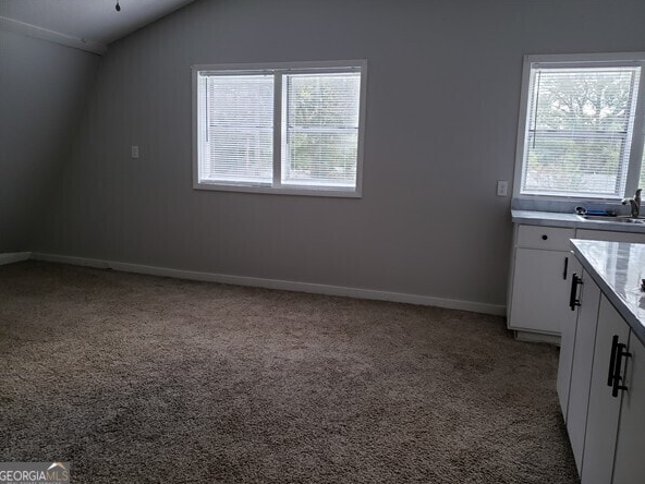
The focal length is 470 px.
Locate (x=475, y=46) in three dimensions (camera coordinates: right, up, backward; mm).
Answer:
(1184, 1513, -3659)

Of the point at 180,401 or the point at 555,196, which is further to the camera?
the point at 555,196

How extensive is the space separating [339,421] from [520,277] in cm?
177

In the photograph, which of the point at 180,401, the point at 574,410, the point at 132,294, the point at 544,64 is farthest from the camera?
the point at 132,294

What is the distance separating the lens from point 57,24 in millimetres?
3789

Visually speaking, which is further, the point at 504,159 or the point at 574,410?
the point at 504,159

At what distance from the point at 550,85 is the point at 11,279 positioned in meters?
5.04

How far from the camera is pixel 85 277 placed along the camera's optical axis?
15.5ft

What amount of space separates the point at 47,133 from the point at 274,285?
101 inches

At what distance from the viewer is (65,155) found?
4932 mm

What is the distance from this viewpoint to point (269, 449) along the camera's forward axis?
206 cm

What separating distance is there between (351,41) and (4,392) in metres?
3.42

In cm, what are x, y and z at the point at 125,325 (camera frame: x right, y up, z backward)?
(-144, -61, -348)

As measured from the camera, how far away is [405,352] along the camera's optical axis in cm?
310

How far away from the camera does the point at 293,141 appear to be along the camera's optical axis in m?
4.27

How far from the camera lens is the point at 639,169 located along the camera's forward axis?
3.43 meters

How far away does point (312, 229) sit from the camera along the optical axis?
14.1ft

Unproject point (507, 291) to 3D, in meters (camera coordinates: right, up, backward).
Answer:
(1.49, -0.40, -3.82)

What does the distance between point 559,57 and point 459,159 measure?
1.00 meters

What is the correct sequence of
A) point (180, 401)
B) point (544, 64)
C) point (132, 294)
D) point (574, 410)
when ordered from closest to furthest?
point (574, 410), point (180, 401), point (544, 64), point (132, 294)

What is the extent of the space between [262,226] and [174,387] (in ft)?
6.93

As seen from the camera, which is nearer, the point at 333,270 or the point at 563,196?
the point at 563,196

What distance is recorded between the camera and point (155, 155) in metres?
4.68
